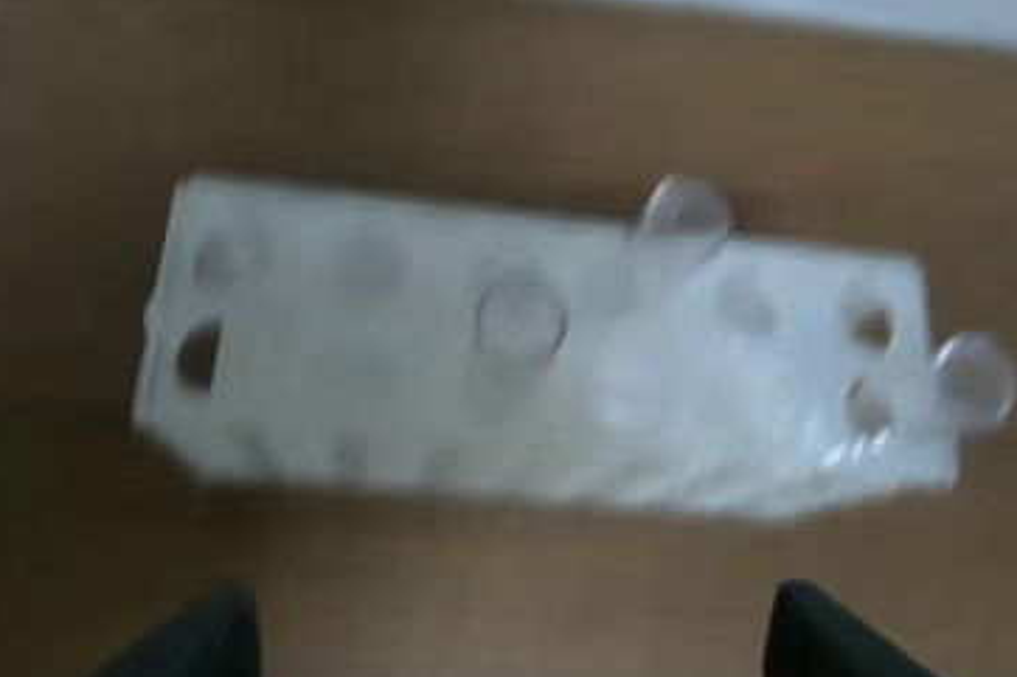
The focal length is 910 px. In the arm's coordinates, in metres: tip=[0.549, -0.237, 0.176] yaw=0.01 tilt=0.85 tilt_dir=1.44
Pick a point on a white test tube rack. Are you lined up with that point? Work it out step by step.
White test tube rack: at (540, 358)
Going straight down, the gripper lands at: (408, 649)
Gap right in the picture ≈ 0.021 m
Gap up in the picture ≈ 0.062 m
Picture right, in the arm's axes = (cos(yaw), sin(yaw)) = (cos(0.01), sin(0.01)) = (1.000, 0.010)
Picture up, in the arm's axes = (-sin(yaw), cos(yaw)) = (-0.010, 1.000)
Move = gap right * picture right + gap up * picture up = 0.021 * (1.000, 0.010) + 0.062 * (-0.010, 1.000) = (0.020, 0.062) m
New position = tip + move = (0.549, -0.237) + (0.020, 0.062) = (0.569, -0.175) m
Length of the move = sqrt(0.020^2 + 0.062^2) = 0.065 m
Lined up (within 0.02 m)? 0.065 >= 0.02, so no
